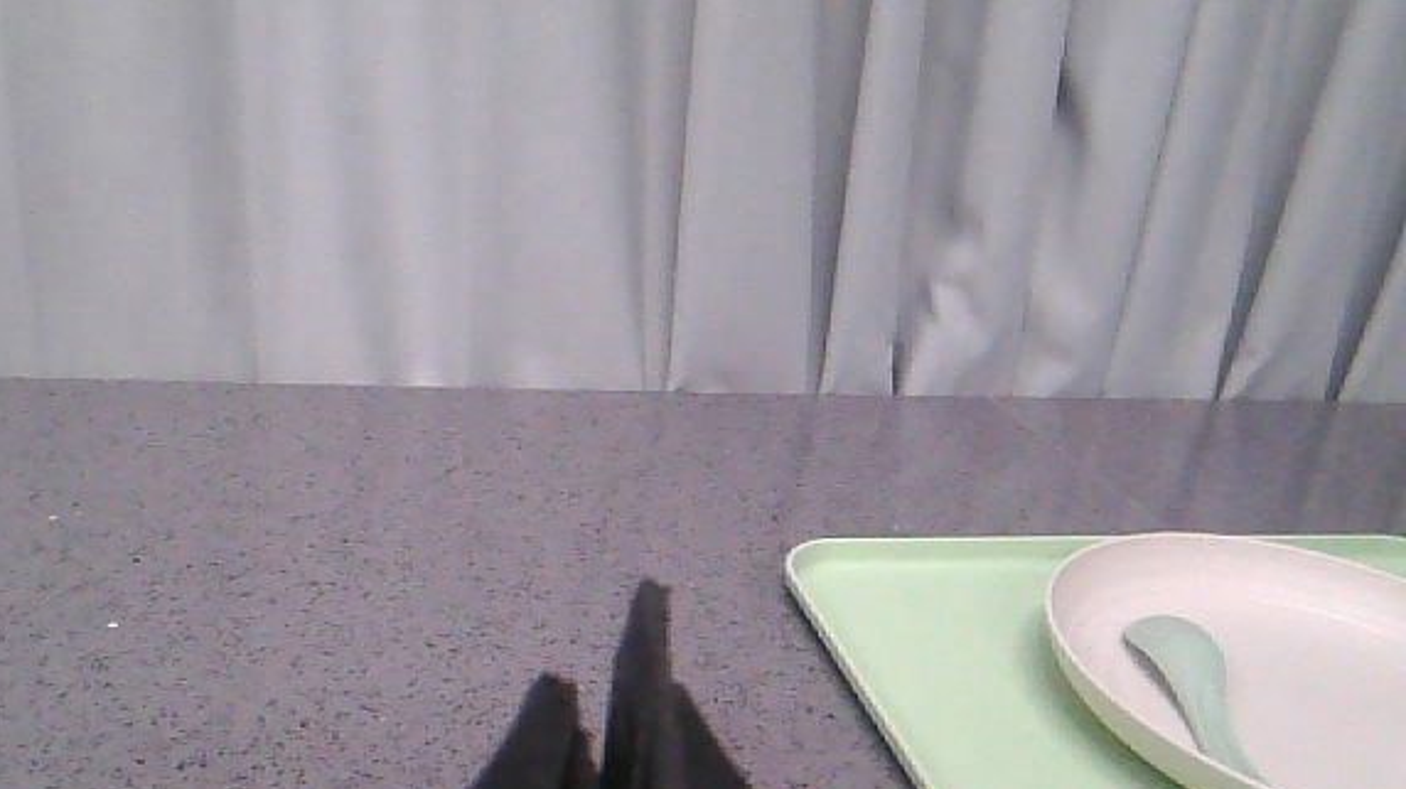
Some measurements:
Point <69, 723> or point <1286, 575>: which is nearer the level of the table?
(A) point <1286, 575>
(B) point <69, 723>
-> B
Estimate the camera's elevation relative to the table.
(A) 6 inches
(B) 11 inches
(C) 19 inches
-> B
